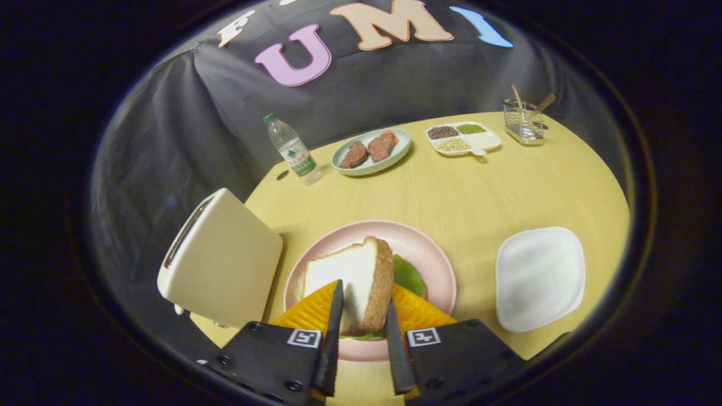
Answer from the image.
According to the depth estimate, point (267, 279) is 10.2 inches from the camera.
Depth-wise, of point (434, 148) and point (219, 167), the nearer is point (434, 148).
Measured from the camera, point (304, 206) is 16.4 inches away.
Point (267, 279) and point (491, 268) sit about 13.2 inches from each other.
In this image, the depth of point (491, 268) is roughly 7.2 inches.
